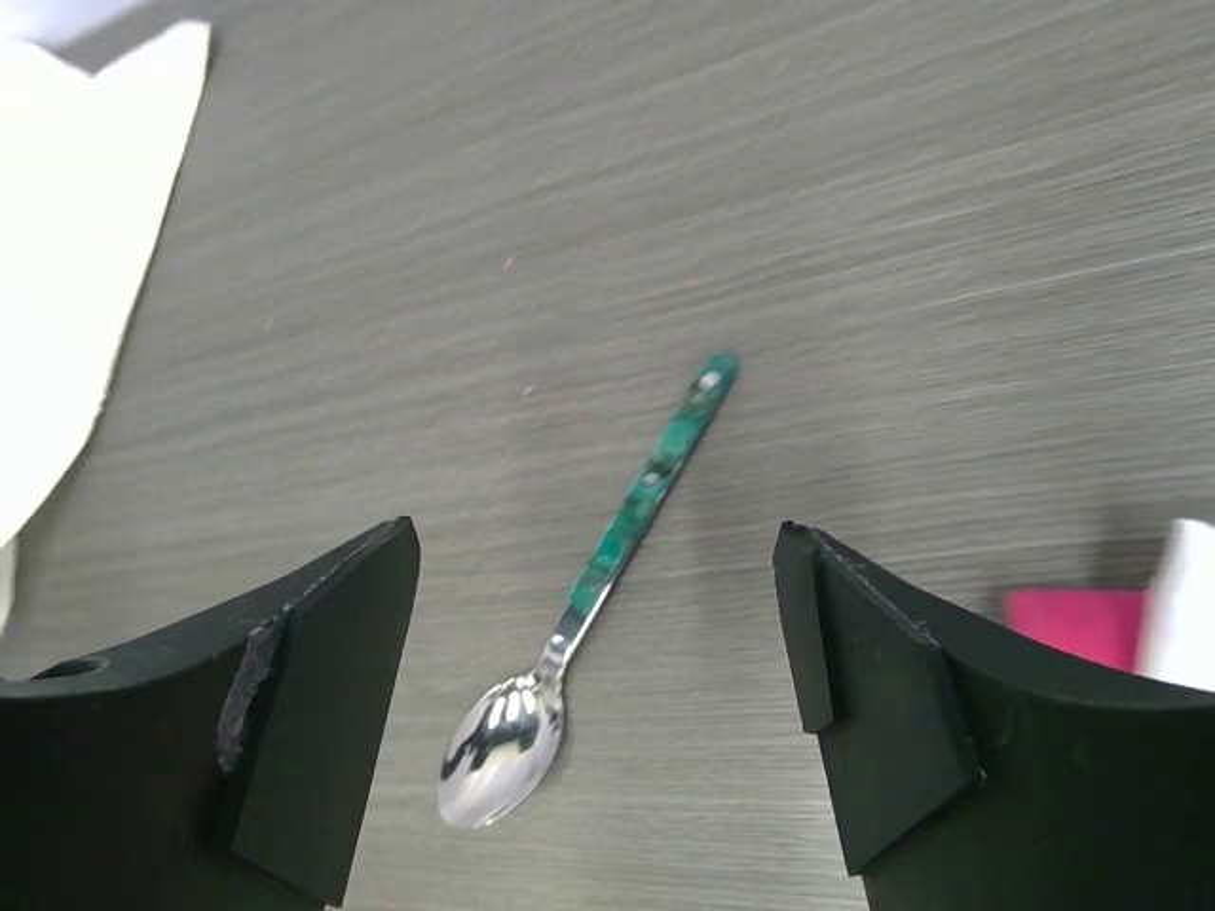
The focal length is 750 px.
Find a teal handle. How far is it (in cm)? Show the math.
Location: (707, 393)
Edge pixels: (577, 615), (728, 356)
Apparent size = √((728 − 577)² + (615 − 356)²) = 300 px
Actual size ≈ 11.8 cm
Distance = focal length × actual size ÷ apparent size = 750 × 11.8 ÷ 300 = 29.5 cm
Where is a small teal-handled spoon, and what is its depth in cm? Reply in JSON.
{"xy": [504, 744], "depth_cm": 28.2}
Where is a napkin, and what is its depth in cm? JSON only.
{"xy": [95, 143], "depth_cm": 50.0}
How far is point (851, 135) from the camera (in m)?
0.291
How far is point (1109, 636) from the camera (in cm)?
21.3
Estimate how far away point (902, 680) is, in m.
0.092
